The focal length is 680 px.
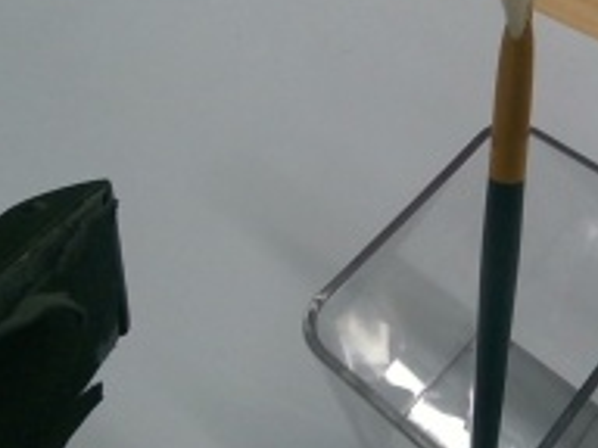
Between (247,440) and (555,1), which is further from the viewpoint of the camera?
(555,1)

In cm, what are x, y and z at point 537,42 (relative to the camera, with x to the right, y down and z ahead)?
(10.2, -7.8, 27.5)

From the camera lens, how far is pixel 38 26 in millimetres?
336

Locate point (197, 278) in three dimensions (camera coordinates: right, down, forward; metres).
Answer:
(-0.034, 0.019, 0.246)

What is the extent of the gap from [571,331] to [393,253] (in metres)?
0.081

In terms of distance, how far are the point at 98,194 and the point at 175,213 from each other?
0.584 feet

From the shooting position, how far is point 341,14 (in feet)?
0.999

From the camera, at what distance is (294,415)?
0.700 ft

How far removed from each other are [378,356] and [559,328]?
6.1 cm

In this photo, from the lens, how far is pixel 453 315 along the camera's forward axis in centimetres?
18.1

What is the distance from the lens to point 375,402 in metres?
0.106

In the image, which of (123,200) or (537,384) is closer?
(537,384)

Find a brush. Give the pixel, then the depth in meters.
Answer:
(503, 253), 0.135 meters

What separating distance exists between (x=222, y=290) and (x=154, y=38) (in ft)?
0.452

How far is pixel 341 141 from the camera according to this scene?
266 millimetres

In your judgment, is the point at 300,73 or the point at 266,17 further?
the point at 266,17

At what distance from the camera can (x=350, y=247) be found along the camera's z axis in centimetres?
24.0

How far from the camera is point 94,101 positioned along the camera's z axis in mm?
302
